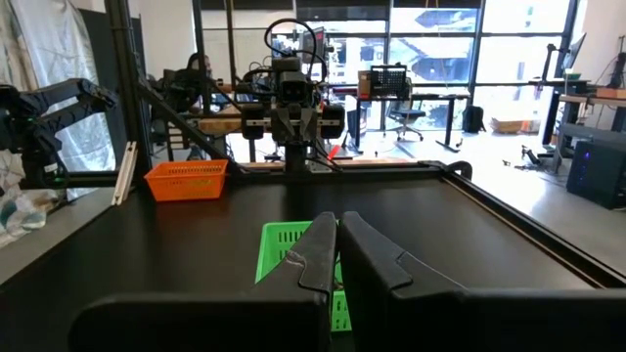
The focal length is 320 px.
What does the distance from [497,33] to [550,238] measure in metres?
3.911

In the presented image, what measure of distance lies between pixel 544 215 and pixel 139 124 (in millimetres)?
2686

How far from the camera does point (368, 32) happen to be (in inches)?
138.30

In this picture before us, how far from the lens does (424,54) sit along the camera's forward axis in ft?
11.771

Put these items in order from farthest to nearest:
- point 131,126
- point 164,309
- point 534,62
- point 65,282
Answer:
point 534,62 > point 131,126 > point 65,282 > point 164,309

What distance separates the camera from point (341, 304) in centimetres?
30.8

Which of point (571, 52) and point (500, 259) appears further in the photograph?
point (571, 52)

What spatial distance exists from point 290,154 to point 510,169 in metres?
3.326

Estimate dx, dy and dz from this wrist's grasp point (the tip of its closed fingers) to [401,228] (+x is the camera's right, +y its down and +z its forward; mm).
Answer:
(132, 64, 403)

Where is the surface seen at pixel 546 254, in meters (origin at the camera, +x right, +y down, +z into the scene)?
(0.323, 0.107, 0.435)

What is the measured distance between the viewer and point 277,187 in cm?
70.1

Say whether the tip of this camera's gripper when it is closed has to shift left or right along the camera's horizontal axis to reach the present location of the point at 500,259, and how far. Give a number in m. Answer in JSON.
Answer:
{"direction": "right", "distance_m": 0.243}

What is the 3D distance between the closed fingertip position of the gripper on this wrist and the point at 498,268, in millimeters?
389

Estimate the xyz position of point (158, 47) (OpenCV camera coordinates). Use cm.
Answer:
(-155.1, -130.4, 316.2)

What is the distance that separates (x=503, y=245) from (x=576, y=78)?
3728 mm

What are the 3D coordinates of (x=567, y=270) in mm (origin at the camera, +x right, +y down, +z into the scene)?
(326, 119, 401)

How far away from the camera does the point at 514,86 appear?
3.635 m

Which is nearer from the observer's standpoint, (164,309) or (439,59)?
(164,309)

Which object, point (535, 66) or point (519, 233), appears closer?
point (519, 233)

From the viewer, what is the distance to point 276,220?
54.3 centimetres

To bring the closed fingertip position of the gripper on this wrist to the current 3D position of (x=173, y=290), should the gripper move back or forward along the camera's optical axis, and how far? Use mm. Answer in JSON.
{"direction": "forward", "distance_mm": 261}

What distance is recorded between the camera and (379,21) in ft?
11.425

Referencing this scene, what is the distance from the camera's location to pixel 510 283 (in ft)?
1.246

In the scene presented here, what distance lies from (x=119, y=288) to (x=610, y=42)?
175.98 inches

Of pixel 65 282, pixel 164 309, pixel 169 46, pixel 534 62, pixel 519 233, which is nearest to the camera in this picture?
pixel 164 309

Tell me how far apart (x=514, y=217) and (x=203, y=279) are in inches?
19.27

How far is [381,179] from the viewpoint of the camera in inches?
29.49
